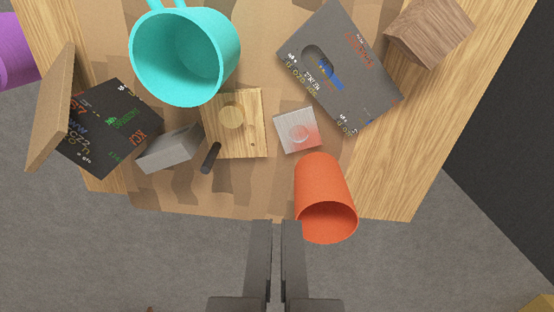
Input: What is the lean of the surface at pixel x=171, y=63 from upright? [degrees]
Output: around 0°
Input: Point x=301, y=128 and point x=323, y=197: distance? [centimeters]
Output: around 10.7 cm
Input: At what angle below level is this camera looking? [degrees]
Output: around 58°
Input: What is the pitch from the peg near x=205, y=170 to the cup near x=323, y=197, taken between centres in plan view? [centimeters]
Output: around 15.9 cm
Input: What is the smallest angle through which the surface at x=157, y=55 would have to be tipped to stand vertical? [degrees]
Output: around 0°
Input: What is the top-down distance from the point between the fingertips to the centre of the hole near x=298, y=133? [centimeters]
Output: around 5.9 cm
